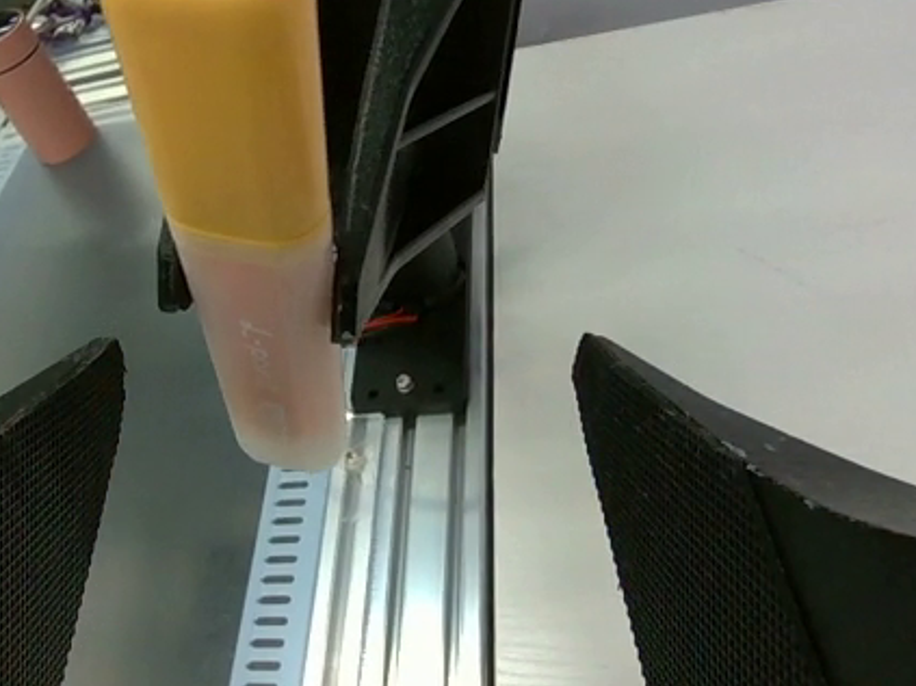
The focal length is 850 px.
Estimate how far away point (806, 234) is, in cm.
50.2
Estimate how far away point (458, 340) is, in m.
0.513
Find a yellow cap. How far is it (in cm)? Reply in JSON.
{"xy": [211, 11], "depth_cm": 8.6}
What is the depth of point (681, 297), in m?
0.499
